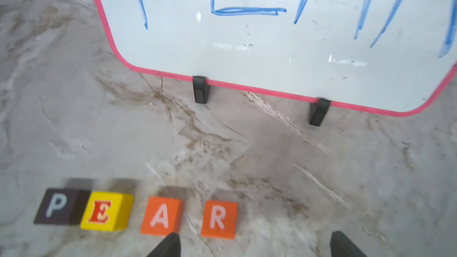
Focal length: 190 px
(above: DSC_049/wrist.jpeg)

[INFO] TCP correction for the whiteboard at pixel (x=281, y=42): Right by 0.02 metres and up by 0.08 metres.
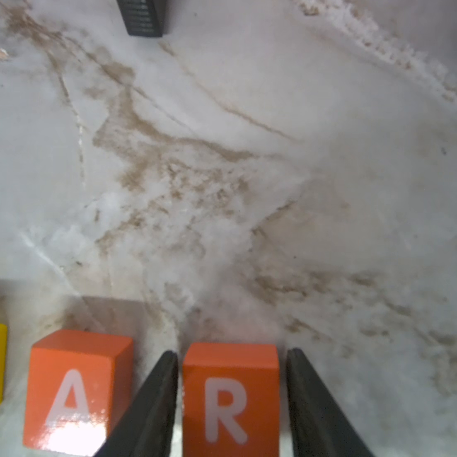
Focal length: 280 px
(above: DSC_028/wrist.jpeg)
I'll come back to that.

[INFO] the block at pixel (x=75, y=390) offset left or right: Left by 0.05 metres.
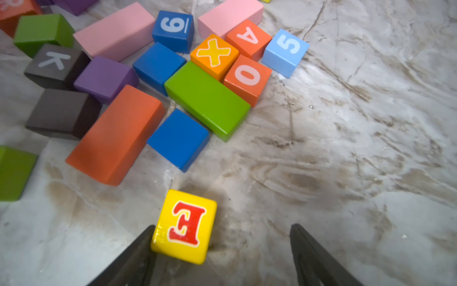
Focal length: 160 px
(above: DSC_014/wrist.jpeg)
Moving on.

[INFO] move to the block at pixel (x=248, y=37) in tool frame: Right by 0.02 metres, up by 0.10 metres and forward by 0.10 metres.
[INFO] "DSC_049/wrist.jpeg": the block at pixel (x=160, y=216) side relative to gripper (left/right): Left.
